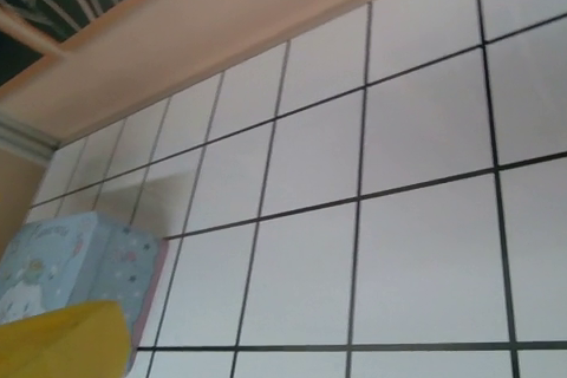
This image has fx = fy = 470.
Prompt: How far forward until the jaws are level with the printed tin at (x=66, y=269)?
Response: 23.1 cm.

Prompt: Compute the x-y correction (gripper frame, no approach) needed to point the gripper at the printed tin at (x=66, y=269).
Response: 23.3 cm left, then 18.8 cm down.

